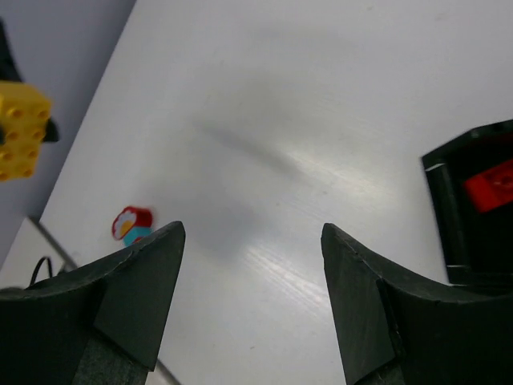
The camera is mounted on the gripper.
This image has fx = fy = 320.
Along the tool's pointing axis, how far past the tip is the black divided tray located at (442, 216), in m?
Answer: The black divided tray located at (442, 216): 0.082 meters.
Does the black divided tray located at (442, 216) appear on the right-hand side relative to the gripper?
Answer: yes
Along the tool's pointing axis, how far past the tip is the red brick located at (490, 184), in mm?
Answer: Roughly 102 millimeters ahead of the tips.
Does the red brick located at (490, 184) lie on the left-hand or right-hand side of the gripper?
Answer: The red brick located at (490, 184)? right.
